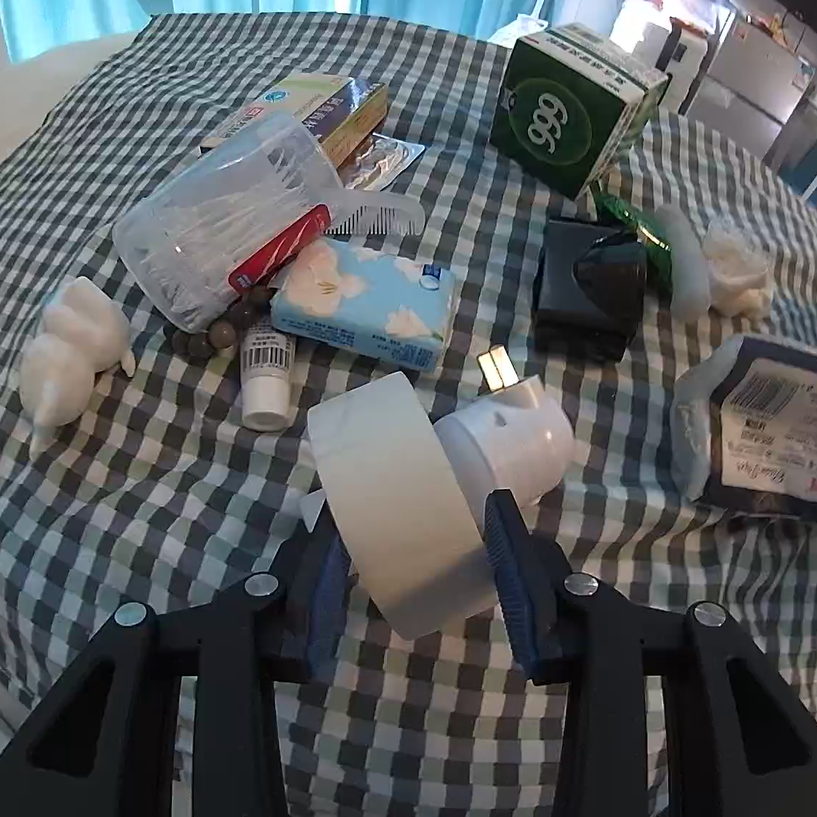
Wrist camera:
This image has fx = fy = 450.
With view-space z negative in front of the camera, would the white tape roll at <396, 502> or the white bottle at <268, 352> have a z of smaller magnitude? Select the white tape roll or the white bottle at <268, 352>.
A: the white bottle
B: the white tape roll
B
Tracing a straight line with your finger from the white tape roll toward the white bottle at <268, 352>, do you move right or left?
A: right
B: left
B
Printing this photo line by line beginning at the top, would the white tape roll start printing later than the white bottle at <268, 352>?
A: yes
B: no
A
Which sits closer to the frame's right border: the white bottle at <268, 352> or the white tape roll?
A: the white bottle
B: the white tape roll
B
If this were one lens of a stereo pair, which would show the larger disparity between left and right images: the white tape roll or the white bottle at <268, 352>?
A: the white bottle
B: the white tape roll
B
